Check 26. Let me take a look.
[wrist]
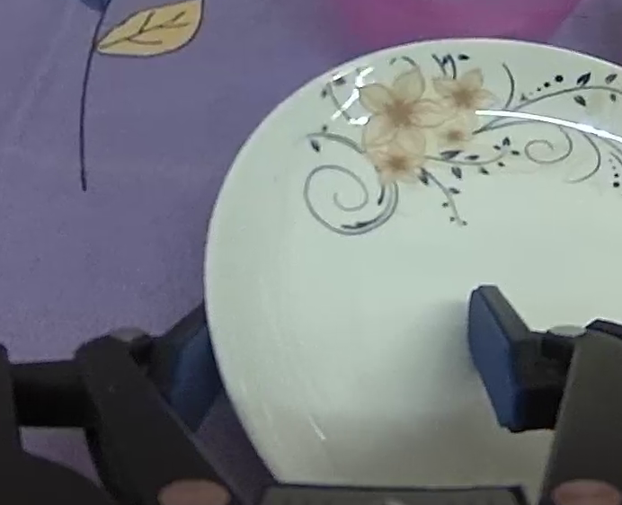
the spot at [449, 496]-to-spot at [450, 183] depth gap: 12.7 cm
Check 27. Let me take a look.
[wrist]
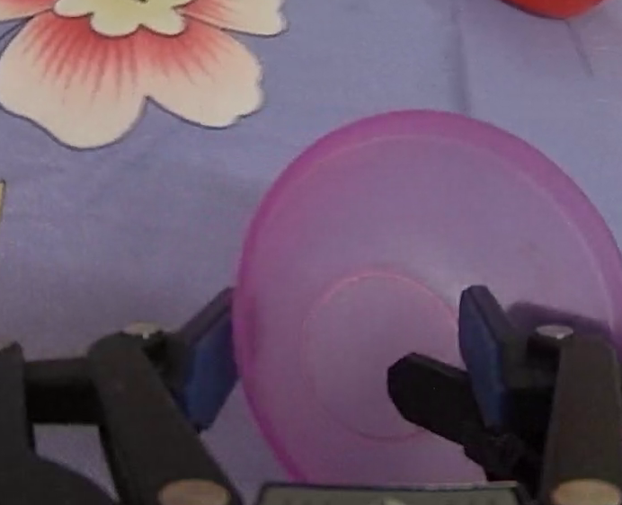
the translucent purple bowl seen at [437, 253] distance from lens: 15.8 cm
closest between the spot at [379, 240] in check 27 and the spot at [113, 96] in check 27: The spot at [379, 240] in check 27
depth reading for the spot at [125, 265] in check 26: 18.1 cm
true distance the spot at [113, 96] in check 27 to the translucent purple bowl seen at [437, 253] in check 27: 14.4 cm
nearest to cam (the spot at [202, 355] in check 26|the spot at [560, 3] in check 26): The spot at [202, 355] in check 26
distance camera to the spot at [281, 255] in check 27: 14.2 cm
